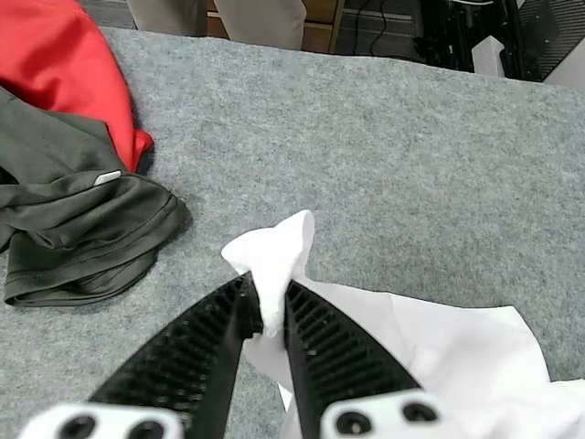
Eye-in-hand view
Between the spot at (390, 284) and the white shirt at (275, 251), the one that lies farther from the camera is the spot at (390, 284).
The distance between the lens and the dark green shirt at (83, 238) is 295 mm.
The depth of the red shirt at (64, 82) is 353 mm.
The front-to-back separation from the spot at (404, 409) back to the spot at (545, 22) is 972 mm.
